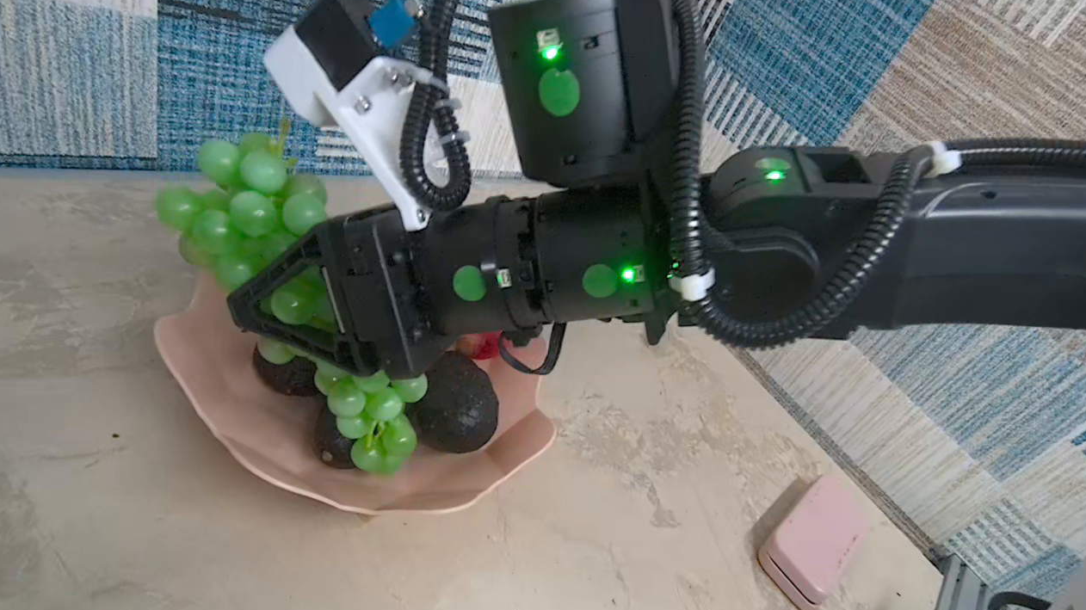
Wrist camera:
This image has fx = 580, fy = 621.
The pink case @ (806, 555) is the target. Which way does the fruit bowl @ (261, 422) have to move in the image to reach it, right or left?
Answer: Right.
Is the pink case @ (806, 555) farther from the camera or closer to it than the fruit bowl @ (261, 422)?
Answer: Farther.
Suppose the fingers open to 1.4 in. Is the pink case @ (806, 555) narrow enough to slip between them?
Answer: No.
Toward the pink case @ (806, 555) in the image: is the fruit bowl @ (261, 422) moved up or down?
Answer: Down.
